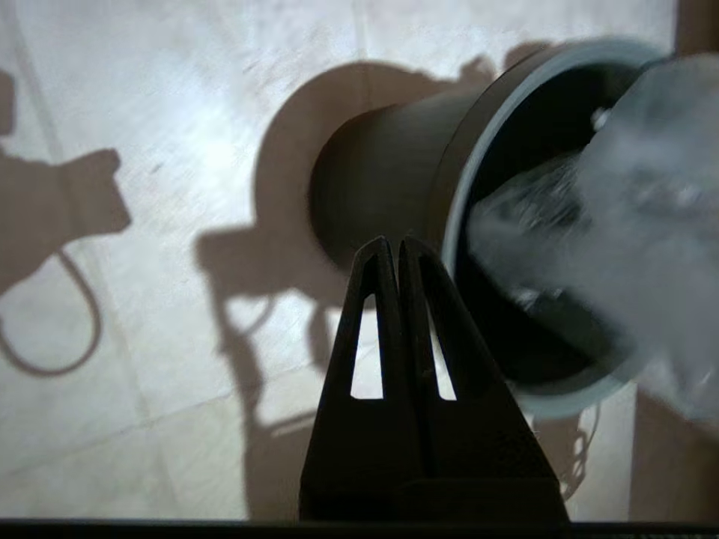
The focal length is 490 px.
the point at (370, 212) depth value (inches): 15.8
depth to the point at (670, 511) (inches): 43.4
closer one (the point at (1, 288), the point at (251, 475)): point at (1, 288)
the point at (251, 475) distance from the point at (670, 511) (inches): 40.3
